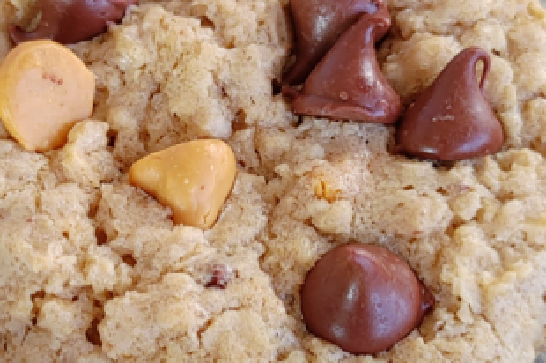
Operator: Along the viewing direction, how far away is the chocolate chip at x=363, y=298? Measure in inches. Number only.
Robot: 6.5
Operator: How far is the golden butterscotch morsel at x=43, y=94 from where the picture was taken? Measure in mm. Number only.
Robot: 175
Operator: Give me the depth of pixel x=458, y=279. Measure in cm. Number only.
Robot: 17.0
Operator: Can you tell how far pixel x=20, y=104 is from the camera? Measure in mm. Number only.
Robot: 175
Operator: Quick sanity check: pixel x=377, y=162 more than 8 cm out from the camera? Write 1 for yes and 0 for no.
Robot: 1
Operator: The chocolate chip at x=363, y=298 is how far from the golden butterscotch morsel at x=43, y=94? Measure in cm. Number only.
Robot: 3.6
